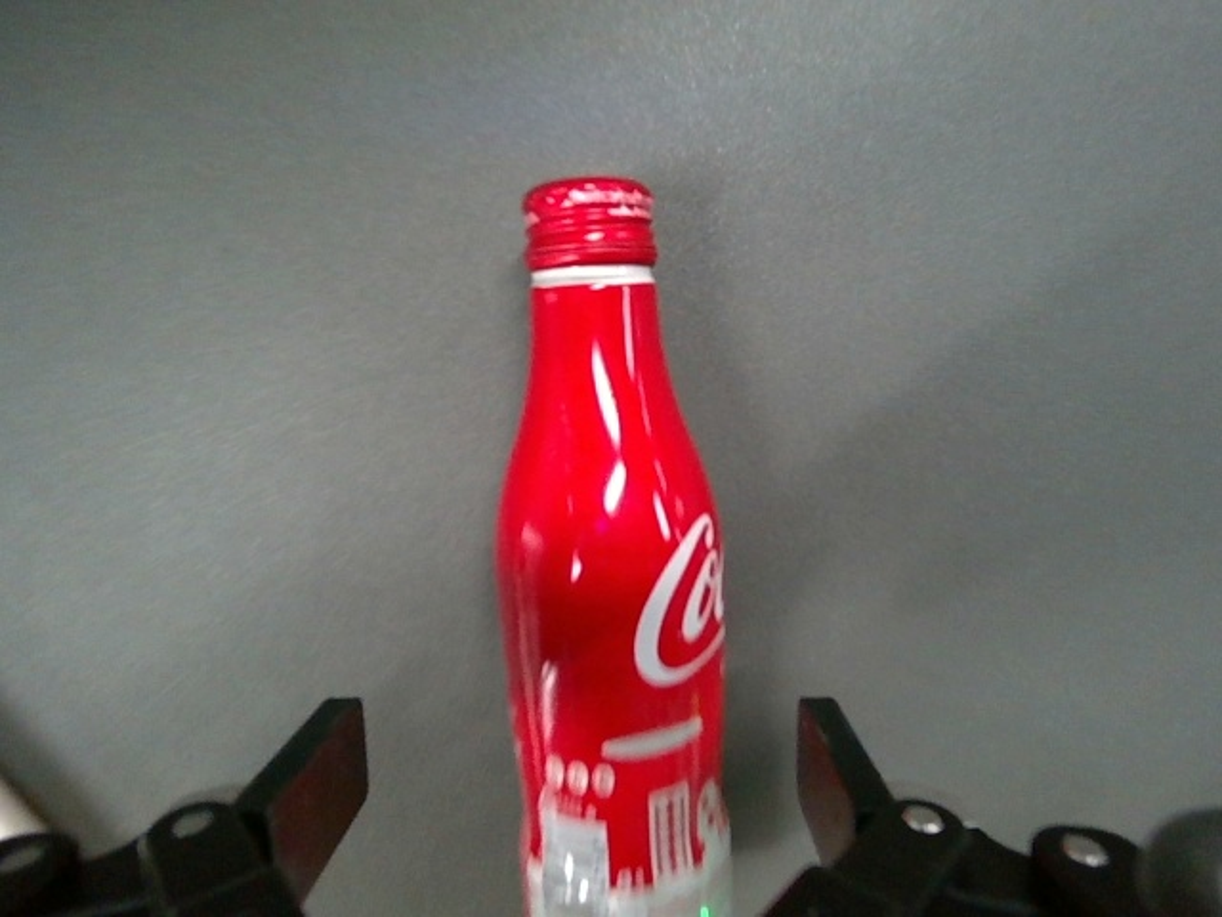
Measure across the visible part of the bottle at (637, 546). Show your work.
Real span ≈ 4.7 cm
Opposite edges: (496, 551), (720, 544)
Apparent span = √((720 - 496)² + (551 - 544)²) = 224 px
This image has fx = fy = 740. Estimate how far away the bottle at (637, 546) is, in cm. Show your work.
Depth = focal length × real span / apparent span = 740 × 4.7 / 224 = 15.5 cm
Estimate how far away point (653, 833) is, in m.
0.15
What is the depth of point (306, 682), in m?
0.20
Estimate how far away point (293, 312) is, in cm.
18.5
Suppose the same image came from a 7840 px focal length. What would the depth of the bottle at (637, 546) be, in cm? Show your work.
Depth = focal length × real span / apparent span = 7840 × 4.7 / 224 = 164.5 cm
